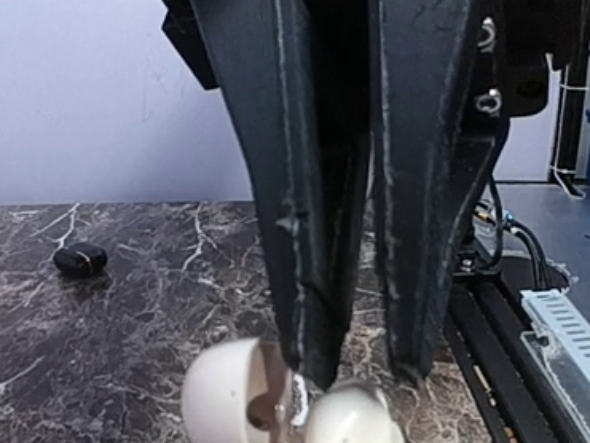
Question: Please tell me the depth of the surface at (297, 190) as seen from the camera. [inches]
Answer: ~3 inches

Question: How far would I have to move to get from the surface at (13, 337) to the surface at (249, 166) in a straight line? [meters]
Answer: ~0.40 meters

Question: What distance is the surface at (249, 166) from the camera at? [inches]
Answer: ~4 inches

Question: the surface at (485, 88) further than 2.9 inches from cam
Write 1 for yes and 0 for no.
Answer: 1

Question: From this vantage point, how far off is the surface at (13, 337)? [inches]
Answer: ~16 inches

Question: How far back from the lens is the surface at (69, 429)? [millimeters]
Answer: ~308 millimeters

